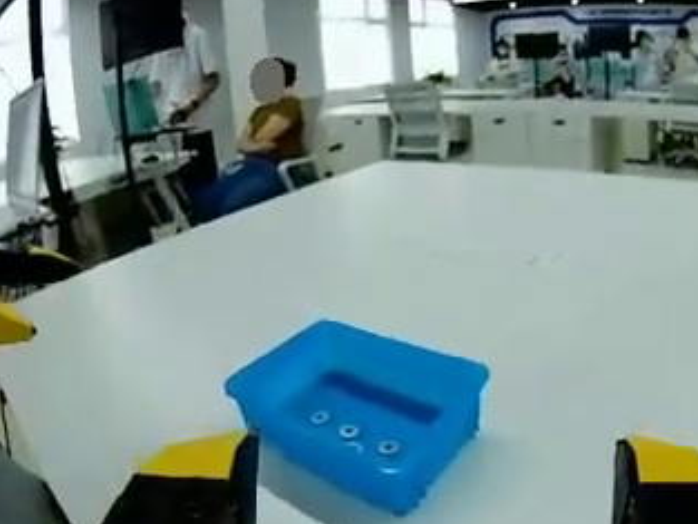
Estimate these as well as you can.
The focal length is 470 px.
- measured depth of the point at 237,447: 14.4 centimetres
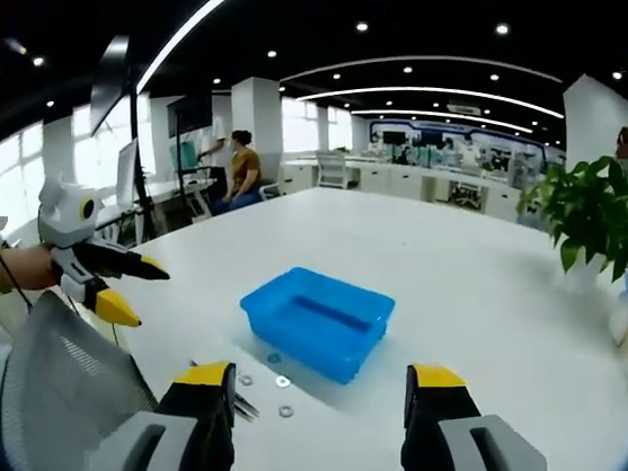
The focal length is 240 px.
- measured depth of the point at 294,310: 34.4 centimetres
